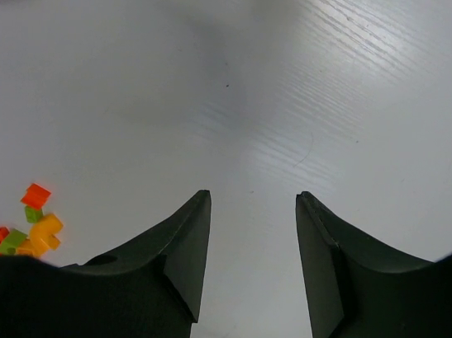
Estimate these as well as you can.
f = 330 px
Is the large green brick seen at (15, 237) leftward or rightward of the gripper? left
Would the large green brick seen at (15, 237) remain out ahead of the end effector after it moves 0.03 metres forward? yes
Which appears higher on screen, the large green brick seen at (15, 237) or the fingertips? the fingertips
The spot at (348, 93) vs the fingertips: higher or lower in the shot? higher
